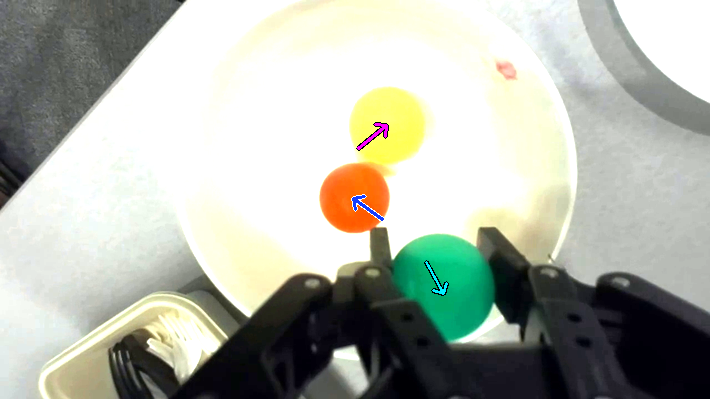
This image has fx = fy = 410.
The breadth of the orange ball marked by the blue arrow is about 4 centimetres.
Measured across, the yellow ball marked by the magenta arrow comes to 4 centimetres.
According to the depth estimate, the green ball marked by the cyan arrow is 15 centimetres from the camera.
